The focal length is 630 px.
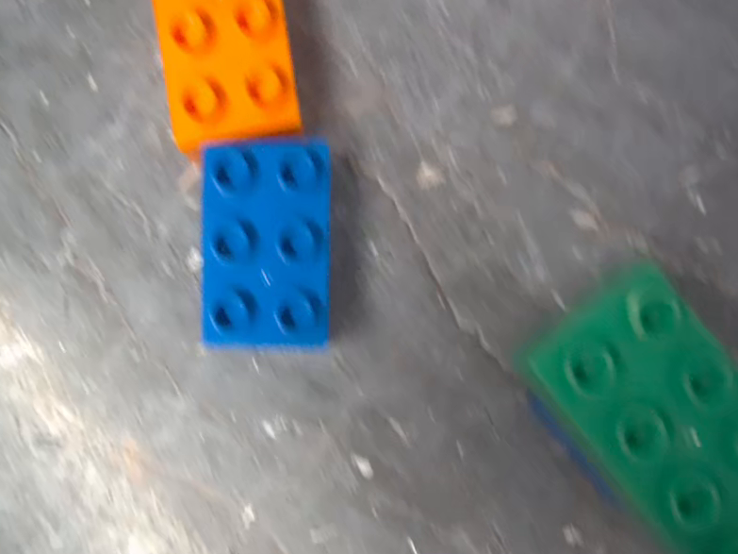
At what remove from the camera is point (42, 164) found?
6.89 inches

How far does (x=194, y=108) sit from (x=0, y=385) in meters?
0.09

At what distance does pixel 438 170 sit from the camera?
0.587 ft

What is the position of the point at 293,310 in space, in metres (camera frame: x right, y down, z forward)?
(-0.020, 0.008, 0.155)

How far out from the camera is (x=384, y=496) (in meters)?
0.17

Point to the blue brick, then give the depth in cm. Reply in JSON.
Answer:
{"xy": [265, 241], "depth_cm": 15.6}

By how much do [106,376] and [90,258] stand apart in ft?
0.10

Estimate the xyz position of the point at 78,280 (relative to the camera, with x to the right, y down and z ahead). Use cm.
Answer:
(-8.4, 0.1, 17.3)

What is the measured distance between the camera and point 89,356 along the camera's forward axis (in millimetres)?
172

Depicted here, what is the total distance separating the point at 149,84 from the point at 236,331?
0.07m

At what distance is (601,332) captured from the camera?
0.14 metres

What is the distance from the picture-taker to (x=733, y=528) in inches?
5.31

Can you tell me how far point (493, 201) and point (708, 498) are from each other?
0.272ft

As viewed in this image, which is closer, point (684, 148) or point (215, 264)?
point (215, 264)

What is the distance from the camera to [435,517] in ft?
0.56

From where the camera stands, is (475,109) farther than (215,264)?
Yes

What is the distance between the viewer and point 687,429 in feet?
0.45
